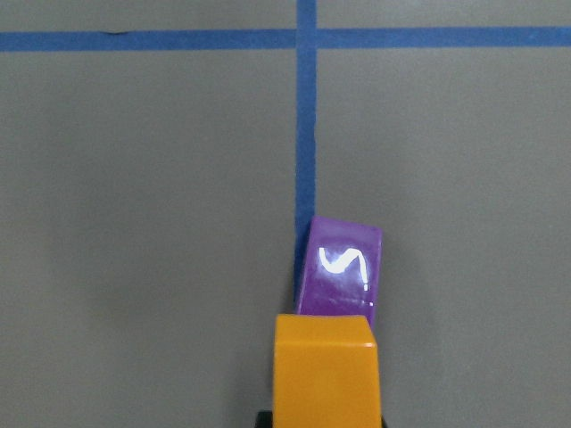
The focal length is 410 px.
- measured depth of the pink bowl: pink bowl not visible
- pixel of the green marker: not in the image
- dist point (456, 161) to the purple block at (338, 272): 8 centimetres
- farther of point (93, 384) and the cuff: not in the image
